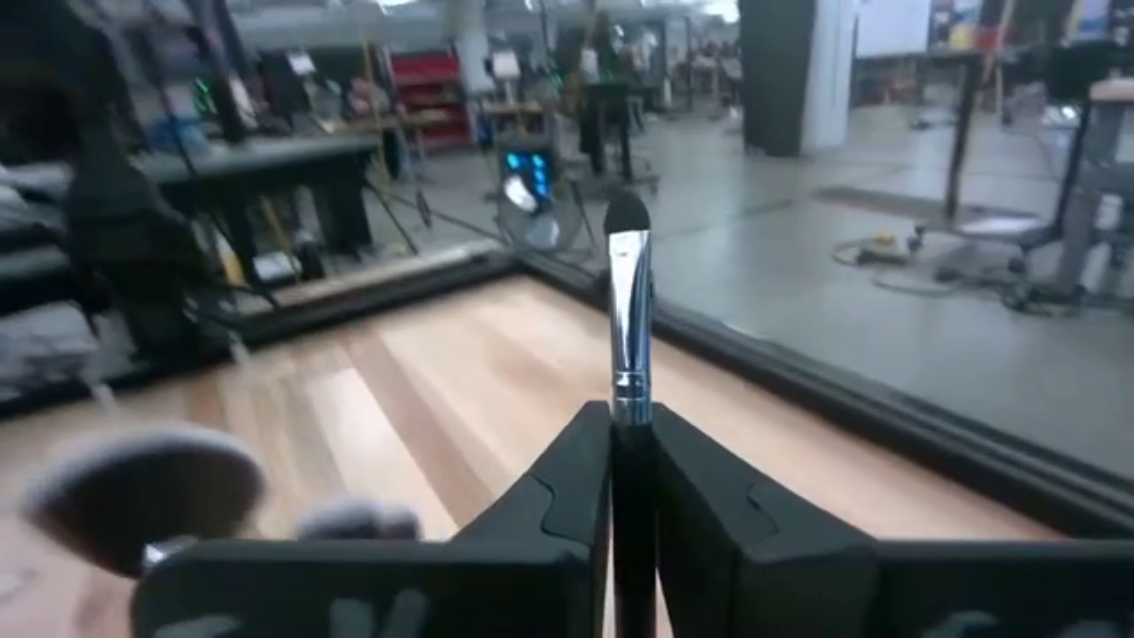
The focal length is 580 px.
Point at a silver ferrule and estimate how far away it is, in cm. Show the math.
Pixel: (628, 245)
Opposite edges: (629, 233), (633, 424)
Size in pixels = sqrt((633 - 629)^2 + (424 - 233)^2) = 191 px
Actual size: about 3.1 cm
Depth = focal length * actual size / size in pixels = 580 * 3.1 / 191 = 9.4 cm
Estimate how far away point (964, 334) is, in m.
2.233
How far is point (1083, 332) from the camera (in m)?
2.139
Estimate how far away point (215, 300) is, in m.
0.574
